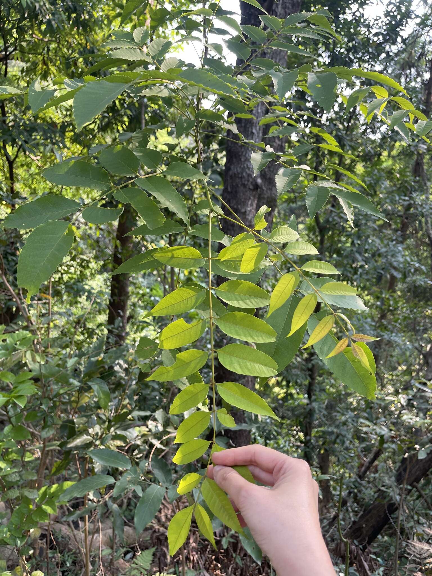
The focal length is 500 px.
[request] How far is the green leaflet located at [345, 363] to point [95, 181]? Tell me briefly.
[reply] ~30.5 cm
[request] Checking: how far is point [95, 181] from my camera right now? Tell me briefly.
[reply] Point [95, 181] sits about 51.3 cm away.
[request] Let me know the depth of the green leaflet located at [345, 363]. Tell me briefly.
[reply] Close to 46.9 cm.
